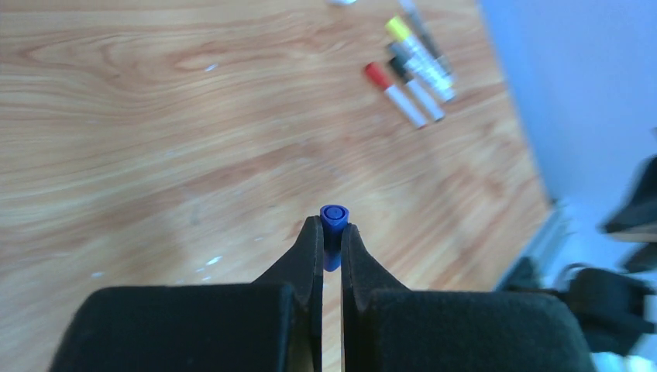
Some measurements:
is the point at (221, 189) more distant from the lens than the point at (608, 196)
Return a boolean. -> False
is the point at (412, 274) more distant from the lens than the point at (134, 71)
Return a boolean. -> True
is the point at (55, 196) more distant from the lens than the point at (638, 238)
Return a boolean. -> True
Based on this photo, what's the distance between the point at (412, 274) and the point at (608, 196) in meters? -> 0.486
